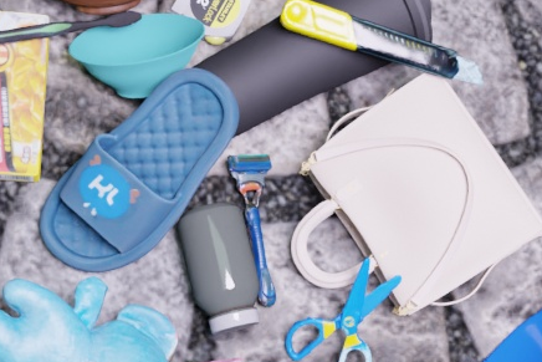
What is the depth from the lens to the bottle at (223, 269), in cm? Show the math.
Edge pixels: (207, 205), (236, 329)
True size parallel to the image plane: about 11.1 cm
Apparent size = sqrt((236 - 207)^2 + (329 - 205)^2) = 127 px
Focal length: about 1140 px
Distance from the camera = focal length * true size / apparent size = 1140 * 11.1 / 127 = 99.6 cm
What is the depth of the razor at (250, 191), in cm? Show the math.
Edge pixels: (256, 153), (262, 306)
True size parallel to the image plane: about 13.8 cm
Apparent size = sqrt((262 - 256)^2 + (306 - 153)^2) = 153 px
Distance from the camera = focal length * true size / apparent size = 1140 * 13.8 / 153 = 102.8 cm
